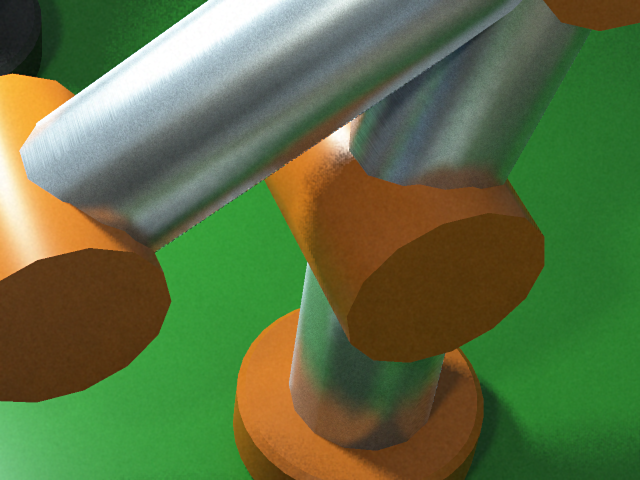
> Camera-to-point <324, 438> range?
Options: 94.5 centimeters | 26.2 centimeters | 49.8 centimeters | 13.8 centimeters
94.5 centimeters
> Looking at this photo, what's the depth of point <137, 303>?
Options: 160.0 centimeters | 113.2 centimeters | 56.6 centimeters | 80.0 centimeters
80.0 centimeters
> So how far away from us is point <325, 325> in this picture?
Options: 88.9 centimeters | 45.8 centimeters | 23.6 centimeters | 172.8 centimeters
88.9 centimeters
